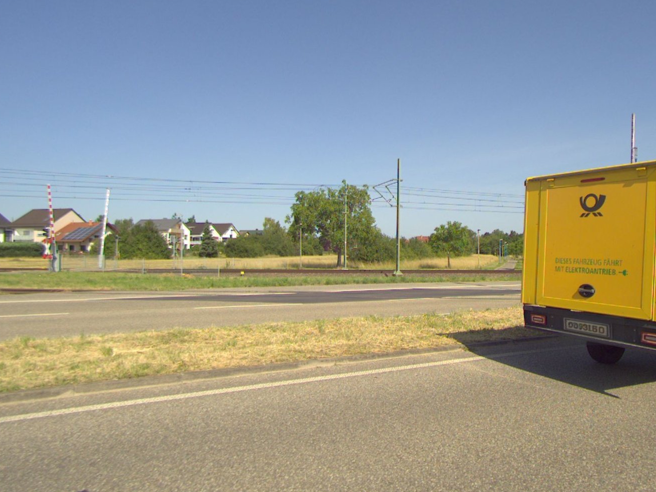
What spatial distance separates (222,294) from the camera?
1592 centimetres

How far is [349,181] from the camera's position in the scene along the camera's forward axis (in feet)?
176

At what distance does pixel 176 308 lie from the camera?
1213 cm

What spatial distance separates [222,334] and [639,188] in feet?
20.8

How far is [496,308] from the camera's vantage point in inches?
185

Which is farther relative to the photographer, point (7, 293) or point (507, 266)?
point (7, 293)

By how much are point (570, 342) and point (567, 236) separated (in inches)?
34.9

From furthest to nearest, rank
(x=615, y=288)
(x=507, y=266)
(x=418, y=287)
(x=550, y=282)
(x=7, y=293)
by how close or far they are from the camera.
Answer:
(x=418, y=287), (x=7, y=293), (x=507, y=266), (x=550, y=282), (x=615, y=288)

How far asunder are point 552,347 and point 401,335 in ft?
12.1

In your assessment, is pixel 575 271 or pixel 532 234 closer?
pixel 575 271

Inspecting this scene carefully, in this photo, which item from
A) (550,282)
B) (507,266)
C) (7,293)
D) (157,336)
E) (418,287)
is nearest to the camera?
(550,282)

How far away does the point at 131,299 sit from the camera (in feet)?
45.9

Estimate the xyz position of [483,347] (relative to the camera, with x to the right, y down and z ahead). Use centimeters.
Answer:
(225, 142, 701)

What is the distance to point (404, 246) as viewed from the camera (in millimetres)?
78166

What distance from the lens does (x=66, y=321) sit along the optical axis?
1009cm

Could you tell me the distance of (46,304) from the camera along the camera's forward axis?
506 inches

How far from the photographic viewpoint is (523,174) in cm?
449

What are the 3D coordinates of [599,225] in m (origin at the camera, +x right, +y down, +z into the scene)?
(2.16, -0.16, 3.83)

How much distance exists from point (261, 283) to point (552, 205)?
55.9 ft

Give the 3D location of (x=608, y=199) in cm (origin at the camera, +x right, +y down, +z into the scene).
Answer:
(224, -36, 383)

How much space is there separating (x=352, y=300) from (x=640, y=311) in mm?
10597

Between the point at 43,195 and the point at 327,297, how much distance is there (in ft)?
83.8
